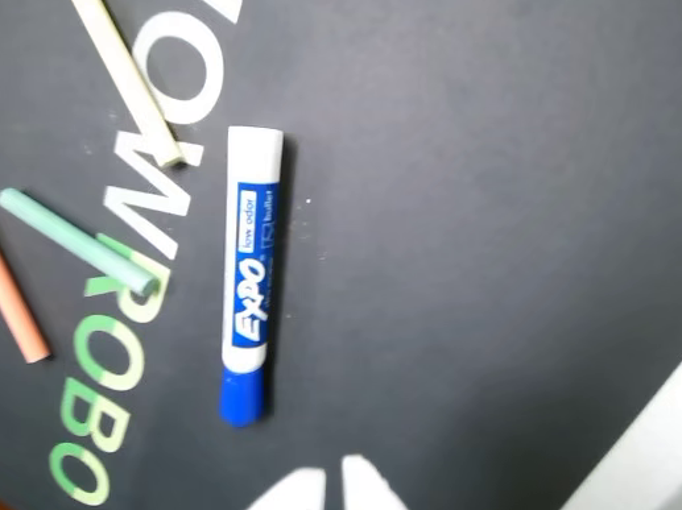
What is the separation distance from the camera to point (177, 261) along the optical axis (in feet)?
0.62

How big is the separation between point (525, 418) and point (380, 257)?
0.258ft

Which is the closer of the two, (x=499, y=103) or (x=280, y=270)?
(x=499, y=103)

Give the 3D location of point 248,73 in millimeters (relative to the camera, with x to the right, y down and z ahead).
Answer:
(-33, -65, 164)

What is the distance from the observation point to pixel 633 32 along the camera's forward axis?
134 millimetres

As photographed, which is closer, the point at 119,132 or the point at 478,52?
the point at 478,52

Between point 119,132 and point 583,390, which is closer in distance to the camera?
point 583,390

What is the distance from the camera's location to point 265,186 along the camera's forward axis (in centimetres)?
15.6

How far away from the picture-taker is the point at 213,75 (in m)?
0.17

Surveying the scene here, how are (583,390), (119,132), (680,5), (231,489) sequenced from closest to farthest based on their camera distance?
(680,5) → (583,390) → (119,132) → (231,489)

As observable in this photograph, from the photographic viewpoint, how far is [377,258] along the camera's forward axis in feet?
0.55

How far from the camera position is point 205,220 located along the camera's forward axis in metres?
0.18

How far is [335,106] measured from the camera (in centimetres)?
15.9

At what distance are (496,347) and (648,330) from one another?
0.05 m

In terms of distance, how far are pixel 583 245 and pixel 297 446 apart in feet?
0.45

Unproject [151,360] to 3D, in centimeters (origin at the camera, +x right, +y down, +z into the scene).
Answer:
(-8.8, 4.9, 20.7)

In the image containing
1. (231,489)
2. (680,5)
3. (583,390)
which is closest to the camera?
(680,5)

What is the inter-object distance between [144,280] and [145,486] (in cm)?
11.8

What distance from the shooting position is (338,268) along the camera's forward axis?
0.568 feet

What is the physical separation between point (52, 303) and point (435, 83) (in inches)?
7.81

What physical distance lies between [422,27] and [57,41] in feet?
0.47

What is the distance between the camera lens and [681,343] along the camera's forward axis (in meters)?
0.15

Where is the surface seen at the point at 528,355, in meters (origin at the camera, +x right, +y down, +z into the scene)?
(0.065, 0.035, 0.164)
